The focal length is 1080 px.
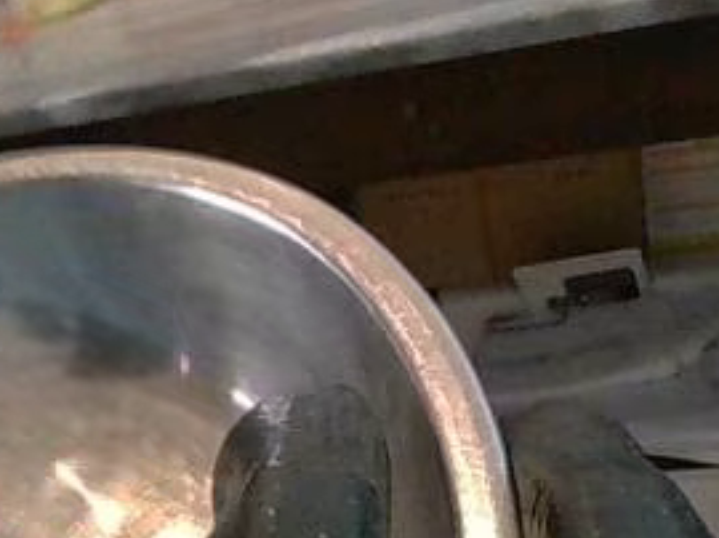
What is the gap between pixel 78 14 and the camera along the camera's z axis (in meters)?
0.88

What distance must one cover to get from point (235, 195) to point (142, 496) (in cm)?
4.6

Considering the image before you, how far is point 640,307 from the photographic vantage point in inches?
44.15

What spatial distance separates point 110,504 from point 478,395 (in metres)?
0.08

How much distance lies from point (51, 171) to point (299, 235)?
51mm

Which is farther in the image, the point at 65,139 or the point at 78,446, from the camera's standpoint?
the point at 65,139

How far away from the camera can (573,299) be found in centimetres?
114.2

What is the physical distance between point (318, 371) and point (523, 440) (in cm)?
4.8

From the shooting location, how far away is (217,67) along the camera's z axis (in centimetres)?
62.9

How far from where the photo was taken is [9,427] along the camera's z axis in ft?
0.56

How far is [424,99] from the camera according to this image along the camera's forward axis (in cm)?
62.0

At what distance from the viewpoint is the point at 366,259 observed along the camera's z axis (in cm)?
12.4

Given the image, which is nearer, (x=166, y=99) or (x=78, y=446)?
(x=78, y=446)

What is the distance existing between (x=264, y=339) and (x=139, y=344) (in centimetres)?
2.9

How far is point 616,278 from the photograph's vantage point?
1.12 m

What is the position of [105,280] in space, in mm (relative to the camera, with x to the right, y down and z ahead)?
(-39, 2, 164)

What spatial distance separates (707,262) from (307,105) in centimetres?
66.1

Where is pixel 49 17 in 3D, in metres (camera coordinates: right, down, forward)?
(-0.247, -0.198, 0.883)

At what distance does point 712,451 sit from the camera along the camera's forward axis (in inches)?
37.71

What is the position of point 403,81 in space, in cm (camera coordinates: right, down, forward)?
(2.4, -10.2, 61.4)
